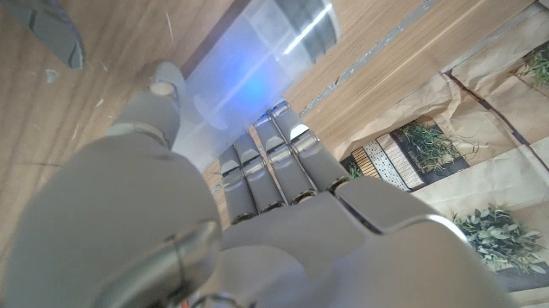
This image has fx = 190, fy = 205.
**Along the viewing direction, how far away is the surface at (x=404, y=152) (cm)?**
Its depth is about 41.4 cm.

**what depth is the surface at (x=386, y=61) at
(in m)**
Roughly 0.263 m.

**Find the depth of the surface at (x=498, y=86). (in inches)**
That's 14.2 in.

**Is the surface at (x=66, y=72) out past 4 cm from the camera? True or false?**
True

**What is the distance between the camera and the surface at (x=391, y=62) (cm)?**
About 27.3 cm from the camera.

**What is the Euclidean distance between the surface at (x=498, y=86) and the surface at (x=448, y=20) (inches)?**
The distance is about 8.4 in.

